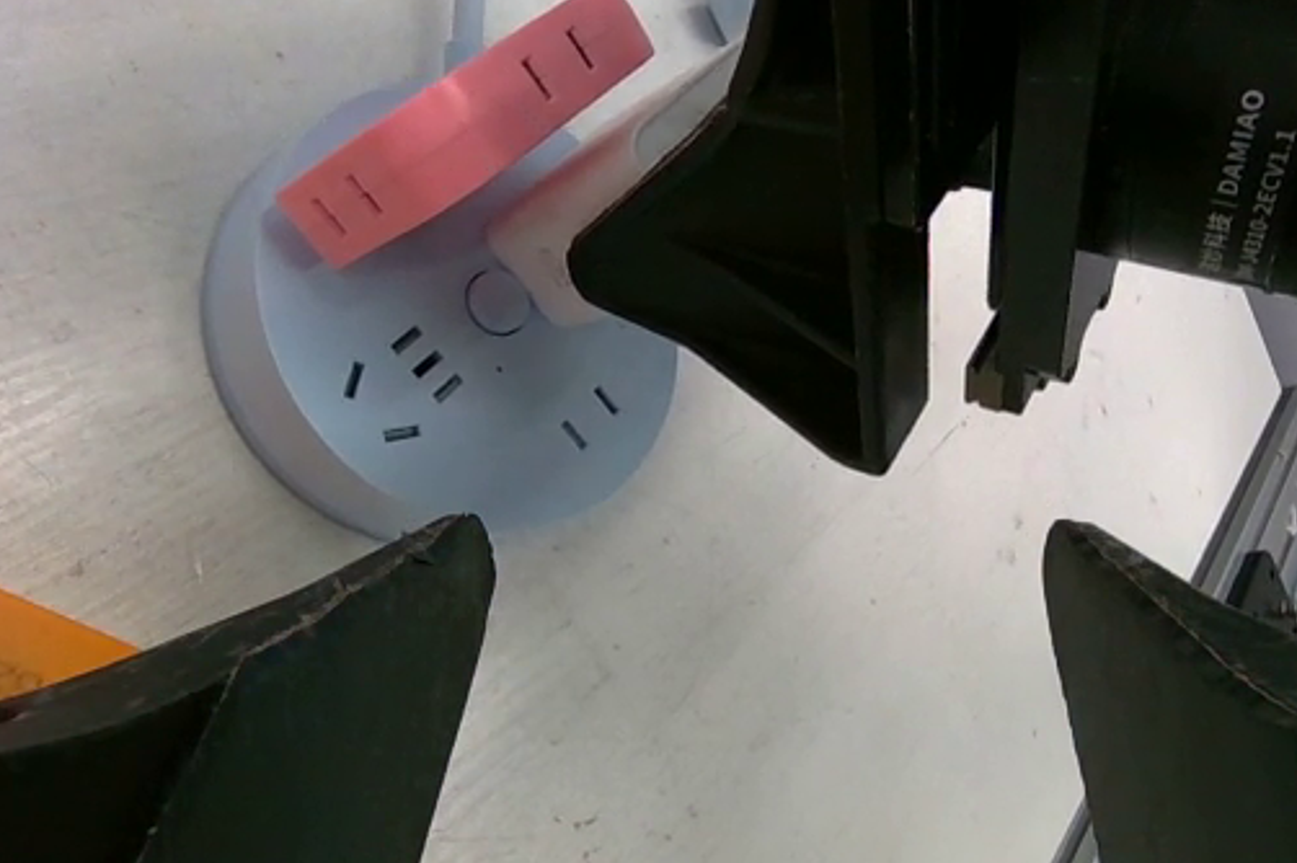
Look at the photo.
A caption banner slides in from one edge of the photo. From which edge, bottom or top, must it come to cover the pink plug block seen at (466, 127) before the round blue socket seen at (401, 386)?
top
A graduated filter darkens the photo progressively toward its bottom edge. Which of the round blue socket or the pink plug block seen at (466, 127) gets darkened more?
the round blue socket
